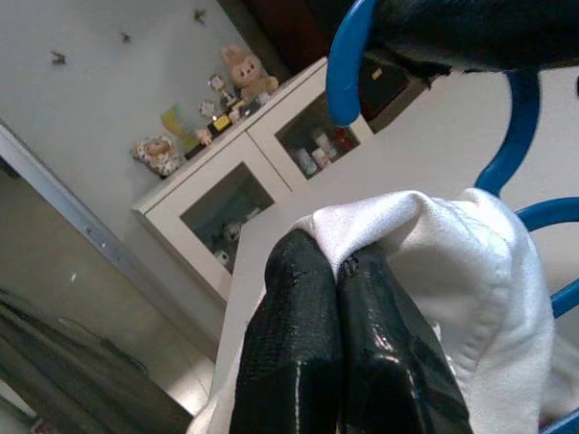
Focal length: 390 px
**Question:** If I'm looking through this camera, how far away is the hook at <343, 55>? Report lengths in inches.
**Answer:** 4.1 in

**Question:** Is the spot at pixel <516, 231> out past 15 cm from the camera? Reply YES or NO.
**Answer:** NO

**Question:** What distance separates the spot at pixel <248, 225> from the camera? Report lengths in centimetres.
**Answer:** 95.0 cm

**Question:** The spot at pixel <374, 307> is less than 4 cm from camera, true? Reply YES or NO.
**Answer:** NO

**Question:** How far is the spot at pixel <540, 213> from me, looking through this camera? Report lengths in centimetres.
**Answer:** 13.3 cm

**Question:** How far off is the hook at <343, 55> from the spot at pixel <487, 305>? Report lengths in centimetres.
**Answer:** 7.7 cm

